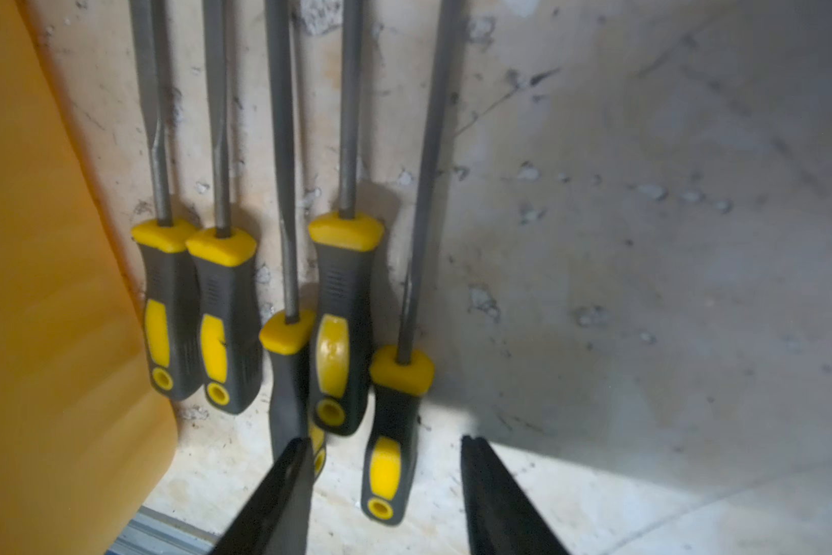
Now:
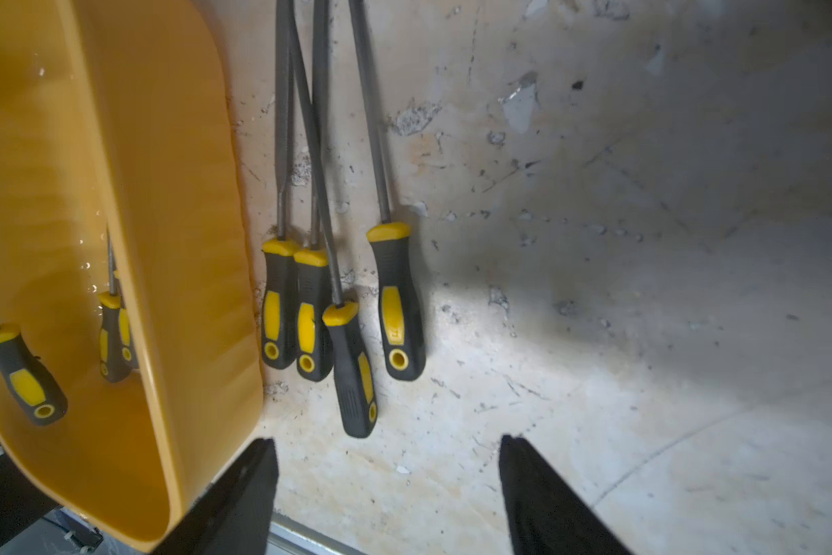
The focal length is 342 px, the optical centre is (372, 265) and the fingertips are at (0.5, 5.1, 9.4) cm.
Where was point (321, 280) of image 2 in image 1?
[234, 284]
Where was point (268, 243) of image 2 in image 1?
[140, 229]
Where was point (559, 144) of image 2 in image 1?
[595, 35]
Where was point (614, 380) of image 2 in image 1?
[652, 414]
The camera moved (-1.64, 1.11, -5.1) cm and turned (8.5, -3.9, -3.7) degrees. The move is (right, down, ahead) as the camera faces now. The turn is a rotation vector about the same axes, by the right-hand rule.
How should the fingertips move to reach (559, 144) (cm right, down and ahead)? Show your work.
Same point in image 1: (595, 35)
Lens distortion: small
Corrected for the turn = (595, 35) rotated by (-8.5, 3.9, 3.7) degrees = (622, 108)
Parallax in x = 622 - 559 = 63 px
Pixels from centre = 622 - 372 = 250 px
Depth = (focal length · move right - pixels from centre · move ahead) / parallax = (342 · (-1.64) - 250 · (-5.1)) / 63 = (-560.88 - (-1275)) / 63 = 714.12 / 63 = 11.3 cm
Right of the camera ≈ 6.1 cm
Down from the camera ≈ -3.8 cm
From the fingertips = (right, down, depth) - fingertips = (6.1, -3.8, 11.3) - (0.5, 5.1, 9.4) = (5.6, -8.9, 1.9) cm
If I closed now, would that point be between the fingertips? no
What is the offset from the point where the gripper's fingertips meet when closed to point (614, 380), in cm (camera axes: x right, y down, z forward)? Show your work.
Same point in image 1: (652, 414)
Lens distortion: small
Corrected for the turn = (652, 414) rotated by (-8.5, 3.9, 3.7) degrees = (708, 514)
Parallax in y = 514 - 380 = 134 px
Pixels from centre = 514 - 265 = 249 px
Depth = (focal length · move down - pixels from centre · move ahead) / parallax = (342 · 1.11 - 249 · (-5.1)) / 134 = (379.62 - (-1269.9)) / 134 = 1649.52 / 134 = 12.3 cm
Right of the camera ≈ 8.7 cm
Down from the camera ≈ 3.9 cm
From the fingertips = (right, down, depth) - fingertips = (8.7, 3.9, 12.3) - (0.5, 5.1, 9.4) = (8.2, -1.2, 2.9) cm
If I closed now, would that point be between the fingertips? no
